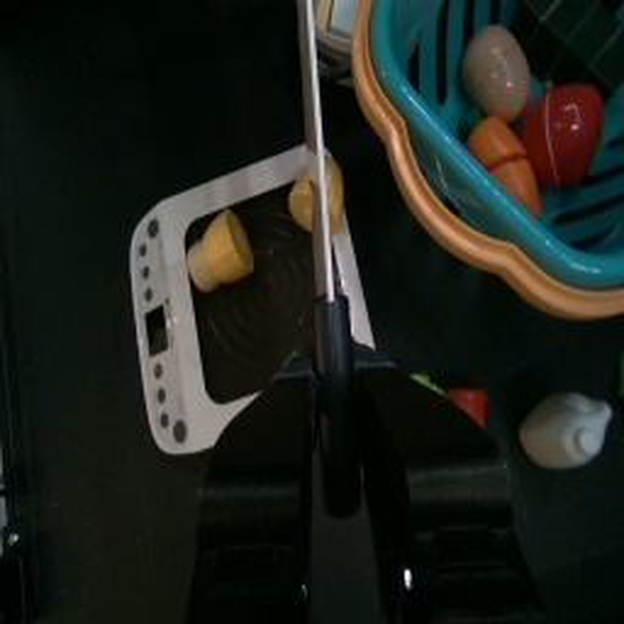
how far away is pixel <227, 603> from the camera in this shot
Report lengths in cm.
6.6 cm

how far away is pixel <371, 169> from the camera in this shot
Report lengths in cm.
33.8 cm

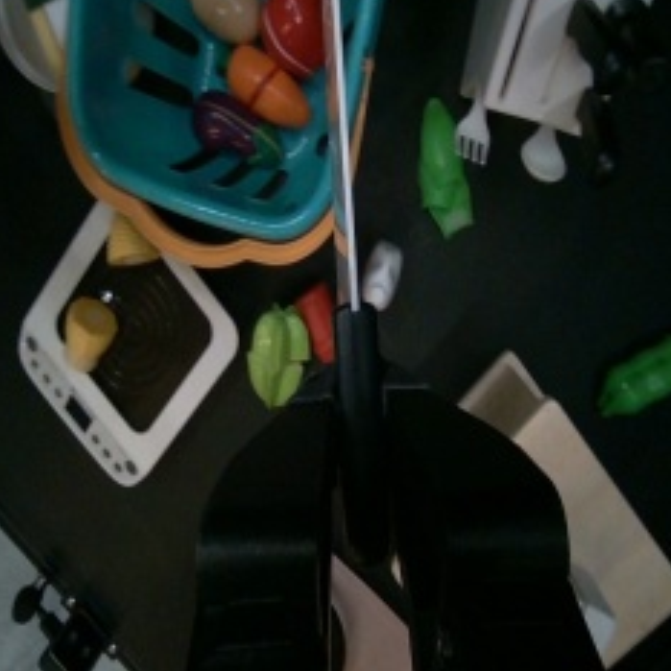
how far away is pixel <658, 56> from the camera in this shot
Report lengths in cm.
21.0 cm

how far away is pixel <588, 275> from the camera in this shot
Report lengths in cm.
39.6 cm

